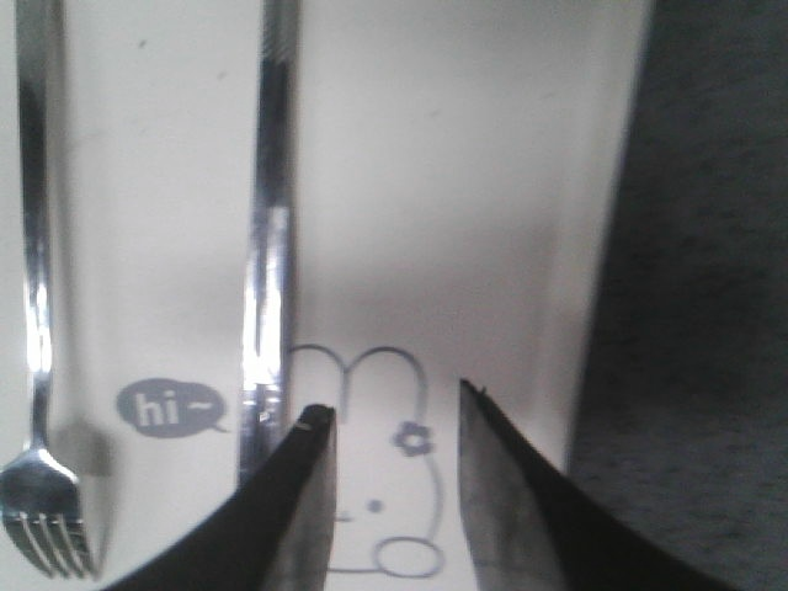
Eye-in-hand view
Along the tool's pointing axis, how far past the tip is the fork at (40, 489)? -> 3.8 centimeters
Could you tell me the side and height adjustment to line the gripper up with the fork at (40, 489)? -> Left by 9.9 centimeters, then down by 4.1 centimeters
